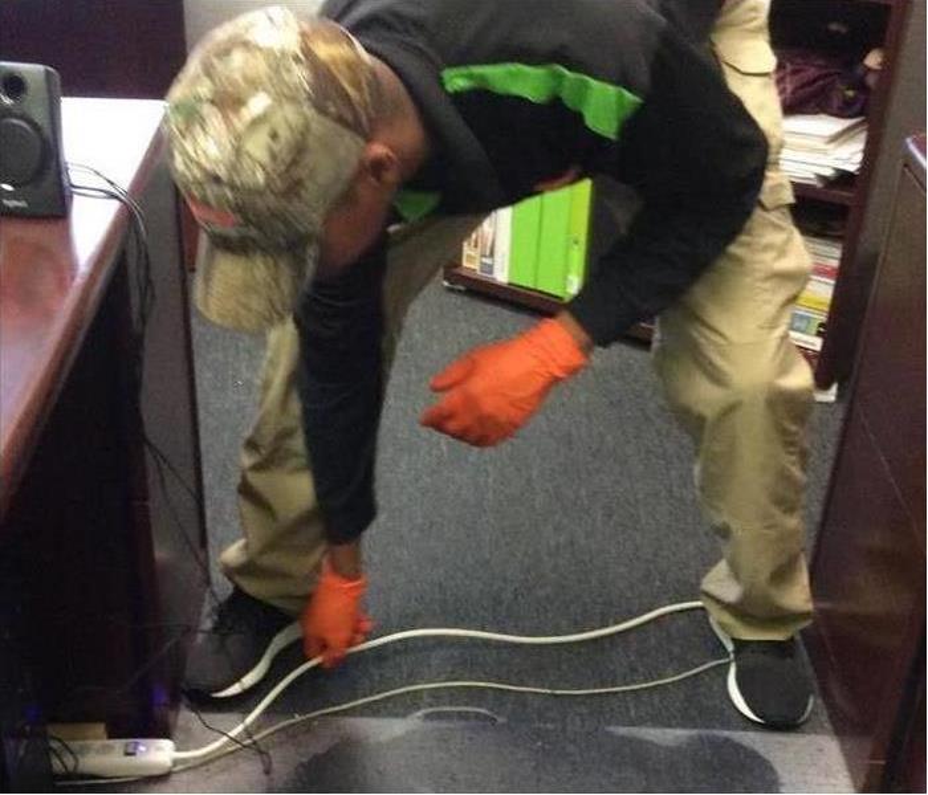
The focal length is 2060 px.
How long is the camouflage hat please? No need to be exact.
Approx. 0.3 m.

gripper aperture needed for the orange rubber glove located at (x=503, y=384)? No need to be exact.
Approx. 0.1 m.

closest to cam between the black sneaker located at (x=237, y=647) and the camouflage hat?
The camouflage hat.

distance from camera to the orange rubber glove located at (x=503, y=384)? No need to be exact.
Approx. 2.4 m.

